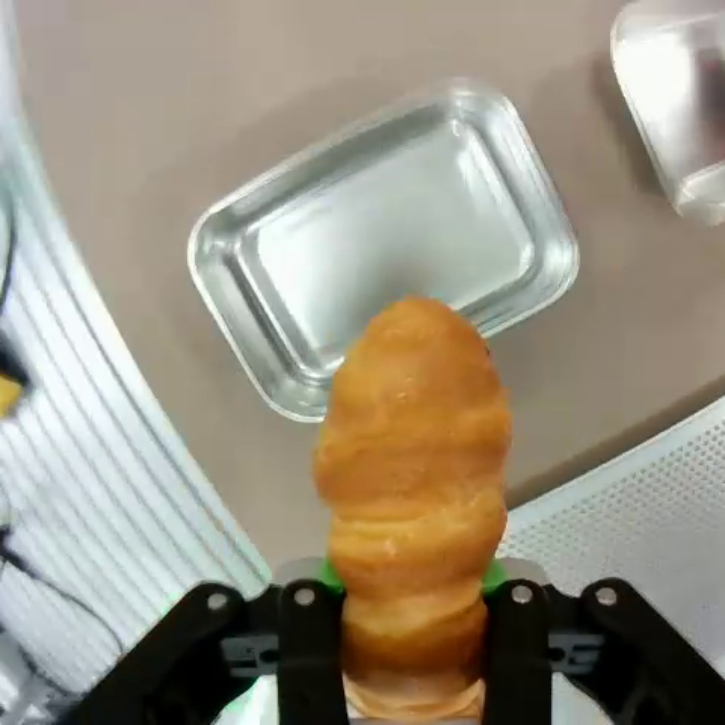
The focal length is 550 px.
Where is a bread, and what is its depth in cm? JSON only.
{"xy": [416, 431], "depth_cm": 10.0}
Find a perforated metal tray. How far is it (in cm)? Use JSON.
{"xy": [662, 517], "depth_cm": 37.6}
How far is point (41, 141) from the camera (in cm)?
29.3
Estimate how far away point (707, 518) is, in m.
0.379
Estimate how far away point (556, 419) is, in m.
0.355
